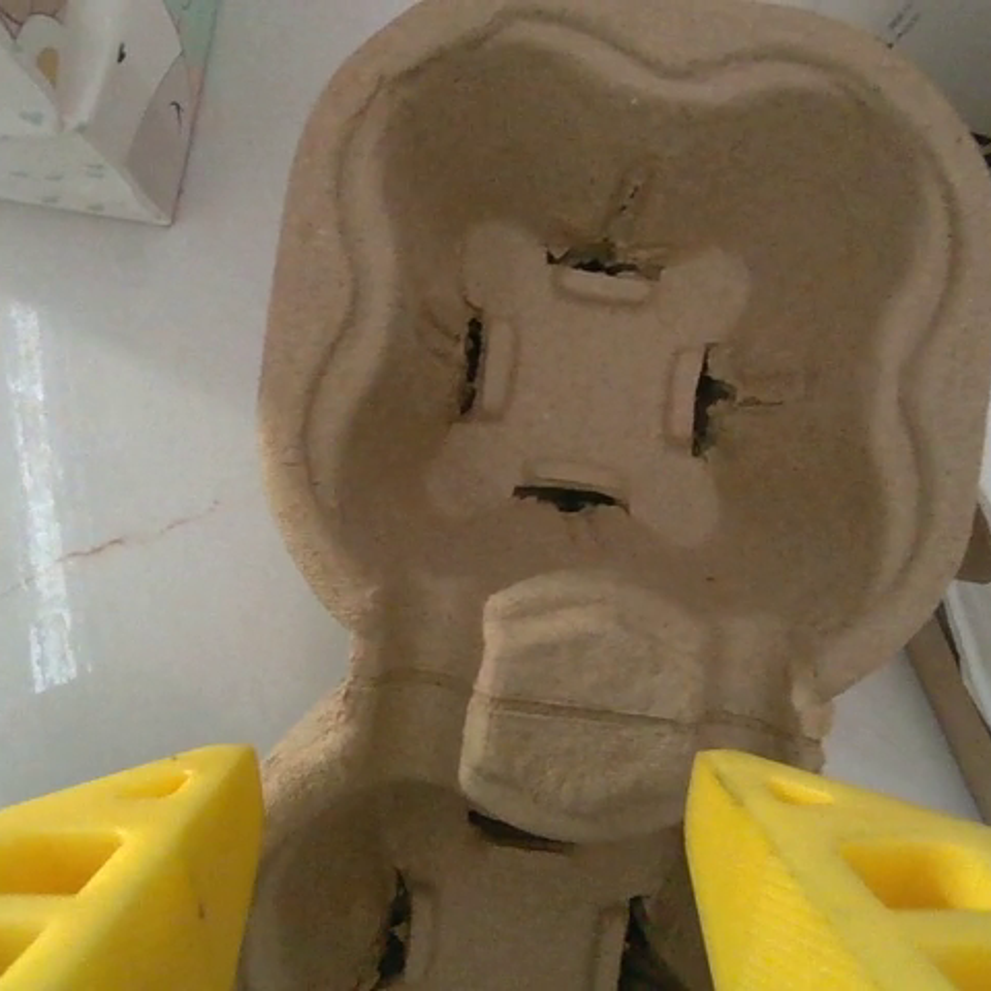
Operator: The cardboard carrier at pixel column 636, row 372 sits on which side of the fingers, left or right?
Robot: Right.
